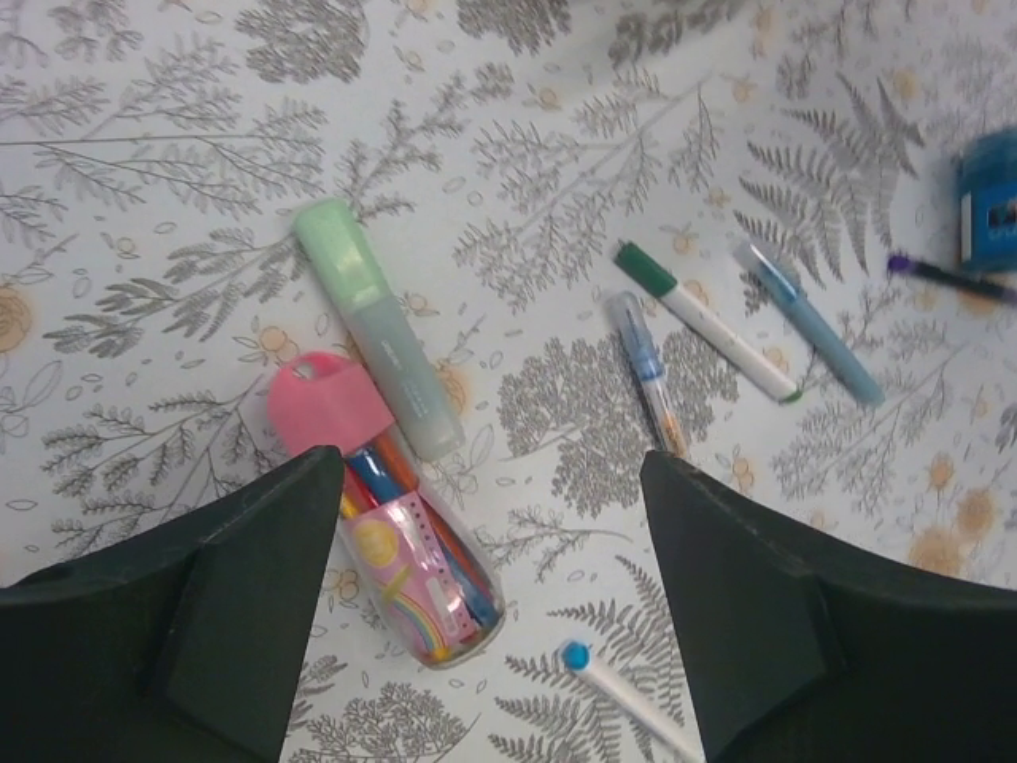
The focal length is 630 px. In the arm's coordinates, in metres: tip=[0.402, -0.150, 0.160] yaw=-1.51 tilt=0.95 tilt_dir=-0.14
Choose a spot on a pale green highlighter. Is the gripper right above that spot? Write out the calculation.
Pale green highlighter: at (378, 326)
Spot straight below the gripper: (413, 441)
Error right in the image ≈ -0.016 m
Error up in the image ≈ 0.048 m
Image right, in the arm's axes = (cos(yaw), sin(yaw)) = (cos(-1.51), sin(-1.51)) = (0.061, -0.998)
Image up, in the arm's axes = (-sin(yaw), cos(yaw)) = (0.998, 0.061)
Move = error right * image right + error up * image up = -0.016 * (0.061, -0.998) + 0.048 * (0.998, 0.061) = (0.047, 0.019) m
Target = tip + move = (0.402, -0.150) + (0.047, 0.019) = (0.449, -0.131) m
Length of the move = sqrt(0.047^2 + 0.019^2) = 0.051 m
Lined up (within 0.02 m)? 0.051 >= 0.02, so no
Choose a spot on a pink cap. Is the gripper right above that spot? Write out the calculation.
Pink cap: at (329, 404)
Spot straight below the gripper: (413, 441)
Error right in the image ≈ -0.036 m
Error up in the image ≈ 0.015 m
Image right, in the arm's axes = (cos(yaw), sin(yaw)) = (cos(-1.51), sin(-1.51)) = (0.061, -0.998)
Image up, in the arm's axes = (-sin(yaw), cos(yaw)) = (0.998, 0.061)
Move = error right * image right + error up * image up = -0.036 * (0.061, -0.998) + 0.015 * (0.998, 0.061) = (0.013, 0.037) m
Target = tip + move = (0.402, -0.150) + (0.013, 0.037) = (0.415, -0.113) m
Length of the move = sqrt(0.013^2 + 0.037^2) = 0.039 m
Lined up (within 0.02 m)? 0.039 >= 0.02, so no
